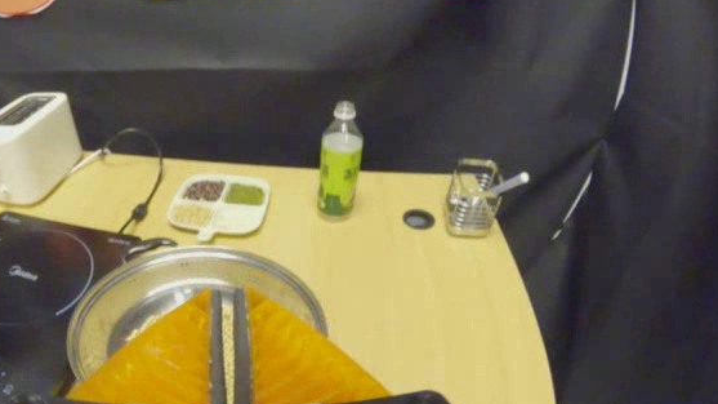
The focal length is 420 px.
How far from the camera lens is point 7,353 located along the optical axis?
298 millimetres

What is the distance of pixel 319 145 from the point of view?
89.0 centimetres

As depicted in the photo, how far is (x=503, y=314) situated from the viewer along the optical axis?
0.550 meters

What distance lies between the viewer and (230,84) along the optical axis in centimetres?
77.8

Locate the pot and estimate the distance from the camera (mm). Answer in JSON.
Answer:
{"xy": [154, 291], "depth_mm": 441}

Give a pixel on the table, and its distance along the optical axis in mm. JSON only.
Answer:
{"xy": [437, 316], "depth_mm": 539}

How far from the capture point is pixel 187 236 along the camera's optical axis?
1.990 feet

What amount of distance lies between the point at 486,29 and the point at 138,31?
0.725 metres

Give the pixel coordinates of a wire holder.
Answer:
(471,200)

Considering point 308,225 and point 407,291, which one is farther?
point 308,225

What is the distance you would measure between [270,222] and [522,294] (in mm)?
424

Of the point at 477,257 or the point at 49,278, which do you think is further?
the point at 477,257

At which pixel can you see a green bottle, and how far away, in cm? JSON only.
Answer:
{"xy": [339, 161], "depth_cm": 61.8}

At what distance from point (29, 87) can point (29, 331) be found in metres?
0.696

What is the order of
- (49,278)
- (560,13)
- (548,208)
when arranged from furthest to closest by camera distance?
1. (548,208)
2. (560,13)
3. (49,278)

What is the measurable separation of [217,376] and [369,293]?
0.478 meters

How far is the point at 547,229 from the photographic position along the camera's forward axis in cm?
112.5

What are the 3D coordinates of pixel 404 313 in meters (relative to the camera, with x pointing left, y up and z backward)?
(-0.068, -0.167, -0.541)

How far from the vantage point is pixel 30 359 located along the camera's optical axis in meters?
0.306

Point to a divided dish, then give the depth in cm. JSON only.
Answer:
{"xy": [218, 205], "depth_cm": 65.9}

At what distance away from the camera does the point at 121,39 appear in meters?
0.671

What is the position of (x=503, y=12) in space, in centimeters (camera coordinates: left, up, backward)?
(-33.4, 41.3, -75.4)

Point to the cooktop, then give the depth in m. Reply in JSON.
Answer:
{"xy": [9, 287], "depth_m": 0.368}
